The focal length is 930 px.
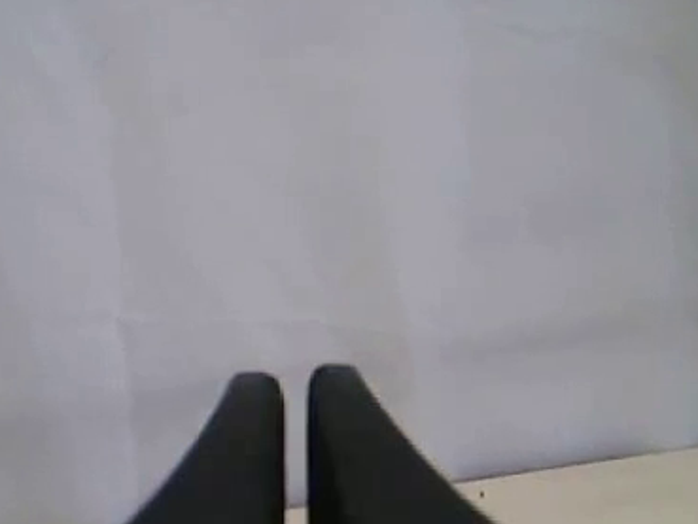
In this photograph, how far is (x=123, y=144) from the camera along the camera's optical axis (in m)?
0.66

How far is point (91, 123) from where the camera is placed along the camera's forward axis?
2.142 ft

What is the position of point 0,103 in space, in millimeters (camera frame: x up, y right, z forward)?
(113, -247, 642)

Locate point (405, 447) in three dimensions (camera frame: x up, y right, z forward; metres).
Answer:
(-0.019, 0.006, 0.095)

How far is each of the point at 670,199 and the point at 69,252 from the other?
44.6cm

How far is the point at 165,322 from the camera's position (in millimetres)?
705

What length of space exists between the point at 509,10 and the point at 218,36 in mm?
204

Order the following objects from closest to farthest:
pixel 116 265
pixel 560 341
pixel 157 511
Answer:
1. pixel 157 511
2. pixel 116 265
3. pixel 560 341

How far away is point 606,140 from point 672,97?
0.05 meters

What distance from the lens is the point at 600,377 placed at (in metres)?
0.75

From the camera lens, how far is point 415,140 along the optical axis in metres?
0.68

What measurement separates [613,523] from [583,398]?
0.10 meters

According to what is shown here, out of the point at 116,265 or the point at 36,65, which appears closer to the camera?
the point at 36,65

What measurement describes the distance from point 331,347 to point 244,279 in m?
0.09

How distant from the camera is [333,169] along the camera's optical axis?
2.234 feet

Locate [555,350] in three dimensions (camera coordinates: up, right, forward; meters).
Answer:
(-0.068, 0.157, 0.744)

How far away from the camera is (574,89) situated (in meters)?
0.68

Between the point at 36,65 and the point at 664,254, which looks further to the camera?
the point at 664,254

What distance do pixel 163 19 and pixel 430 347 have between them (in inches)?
12.50

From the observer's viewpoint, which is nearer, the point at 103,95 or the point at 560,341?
the point at 103,95

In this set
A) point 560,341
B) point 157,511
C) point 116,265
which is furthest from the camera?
point 560,341

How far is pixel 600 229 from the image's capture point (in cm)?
71.6

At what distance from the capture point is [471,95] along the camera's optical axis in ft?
2.22
